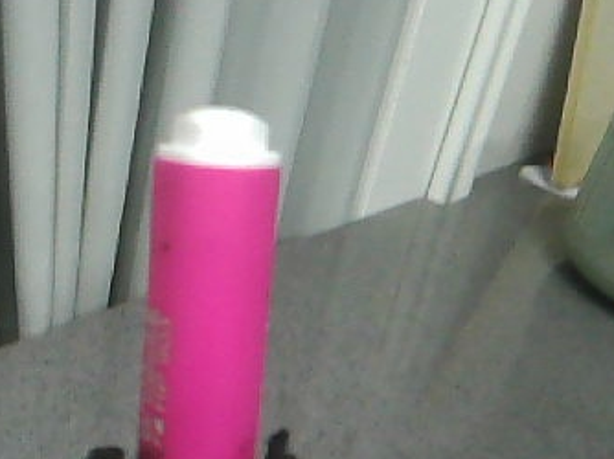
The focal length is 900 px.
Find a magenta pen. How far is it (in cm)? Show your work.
Position in the image: (217, 169)
Endpoints: (141, 420), (258, 427)
Size in the image = sqrt((258 - 141)**2 + (427 - 420)**2) = 117 px
True size ~ 1.4 cm
Distance = focal length * true size / size in the image = 900 * 1.4 / 117 = 10.8 cm
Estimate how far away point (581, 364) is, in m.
0.66
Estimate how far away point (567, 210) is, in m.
0.93
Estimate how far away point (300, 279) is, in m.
0.70
